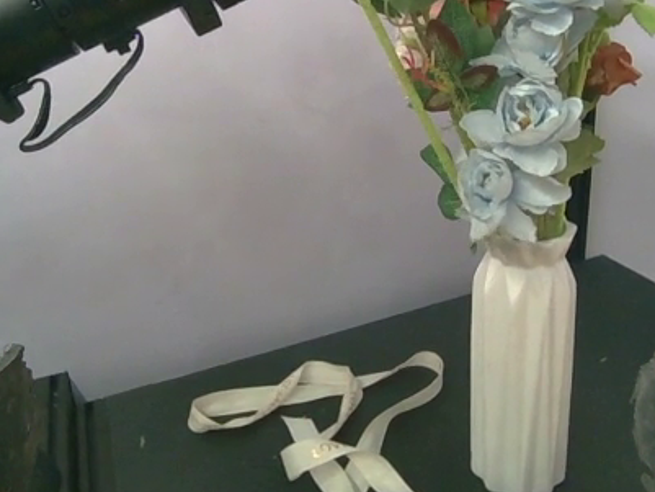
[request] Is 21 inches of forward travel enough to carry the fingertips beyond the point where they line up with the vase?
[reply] yes
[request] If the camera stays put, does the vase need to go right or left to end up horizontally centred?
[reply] left
